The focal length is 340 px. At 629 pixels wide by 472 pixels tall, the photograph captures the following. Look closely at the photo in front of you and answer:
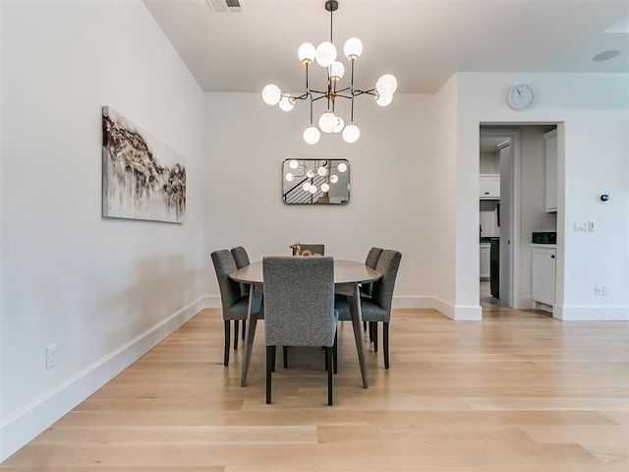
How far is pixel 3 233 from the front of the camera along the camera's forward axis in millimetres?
1481

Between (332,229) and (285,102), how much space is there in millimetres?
2111

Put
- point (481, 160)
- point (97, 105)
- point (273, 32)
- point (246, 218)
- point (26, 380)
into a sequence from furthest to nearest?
point (481, 160)
point (246, 218)
point (273, 32)
point (97, 105)
point (26, 380)

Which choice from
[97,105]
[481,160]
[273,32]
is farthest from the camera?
[481,160]

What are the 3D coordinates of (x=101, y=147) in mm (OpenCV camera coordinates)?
(-1372, -567, 2209)

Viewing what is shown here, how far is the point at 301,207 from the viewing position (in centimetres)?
459

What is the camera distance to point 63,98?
73.1 inches

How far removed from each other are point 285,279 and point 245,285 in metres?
1.20

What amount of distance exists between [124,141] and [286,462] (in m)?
2.28

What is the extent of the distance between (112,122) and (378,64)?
2748 millimetres

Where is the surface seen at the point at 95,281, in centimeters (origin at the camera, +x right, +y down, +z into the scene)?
(-137, 29, 215)

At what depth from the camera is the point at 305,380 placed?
2.34 m

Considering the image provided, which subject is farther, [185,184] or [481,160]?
[481,160]

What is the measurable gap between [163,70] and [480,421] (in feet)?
12.2

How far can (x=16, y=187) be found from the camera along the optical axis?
1.54 metres

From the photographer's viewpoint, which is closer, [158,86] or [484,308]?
[158,86]

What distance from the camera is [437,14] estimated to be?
2855 millimetres

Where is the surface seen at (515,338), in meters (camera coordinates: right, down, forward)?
(1.92, 0.98, 3.27)

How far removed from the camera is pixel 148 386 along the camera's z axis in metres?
2.21

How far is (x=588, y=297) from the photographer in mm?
3986

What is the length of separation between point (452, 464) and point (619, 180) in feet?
13.8

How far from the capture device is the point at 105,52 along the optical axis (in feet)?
7.42
